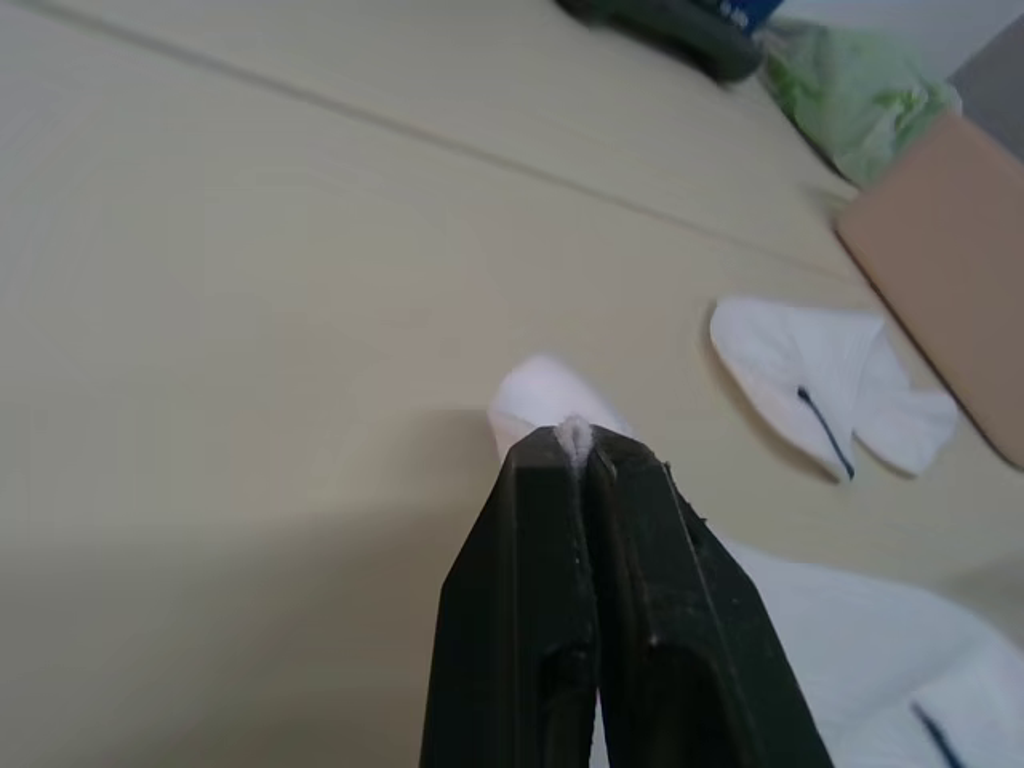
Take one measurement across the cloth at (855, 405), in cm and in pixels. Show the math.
Actual span ≈ 10.4 cm
Edge pixels: (764, 301), (916, 474)
Apparent span = √((916 - 764)² + (474 - 301)²) = 230 px
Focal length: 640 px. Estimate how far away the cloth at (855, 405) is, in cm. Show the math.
Depth = focal length × actual span / apparent span = 640 × 10.4 / 230 = 28.9 cm
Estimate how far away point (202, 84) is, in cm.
20.6
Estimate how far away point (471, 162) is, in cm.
26.1
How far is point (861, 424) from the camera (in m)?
0.284
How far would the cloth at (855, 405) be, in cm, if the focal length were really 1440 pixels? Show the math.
Depth = focal length × actual span / apparent span = 1440 × 10.4 / 230 = 65.1 cm
